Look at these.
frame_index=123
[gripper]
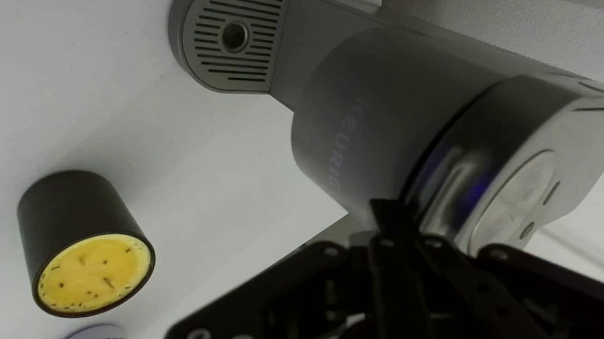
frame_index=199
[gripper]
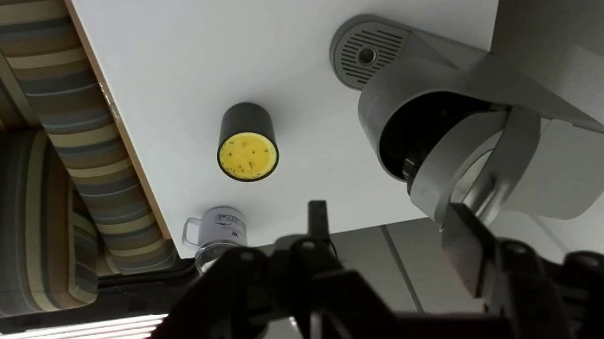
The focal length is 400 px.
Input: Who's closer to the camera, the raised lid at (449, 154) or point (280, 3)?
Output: raised lid at (449, 154)
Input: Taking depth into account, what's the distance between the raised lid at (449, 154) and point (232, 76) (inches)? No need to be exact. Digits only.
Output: 16
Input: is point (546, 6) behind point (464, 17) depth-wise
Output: yes
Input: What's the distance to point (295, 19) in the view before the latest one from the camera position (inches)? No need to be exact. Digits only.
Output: 15
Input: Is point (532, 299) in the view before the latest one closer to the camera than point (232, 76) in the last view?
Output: yes
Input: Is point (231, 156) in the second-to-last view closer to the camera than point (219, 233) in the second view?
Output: yes
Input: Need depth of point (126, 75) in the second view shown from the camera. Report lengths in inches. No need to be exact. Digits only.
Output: 24
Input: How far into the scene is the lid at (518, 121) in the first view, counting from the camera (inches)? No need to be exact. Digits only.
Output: 7
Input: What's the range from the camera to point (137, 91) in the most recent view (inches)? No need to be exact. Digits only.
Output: 24
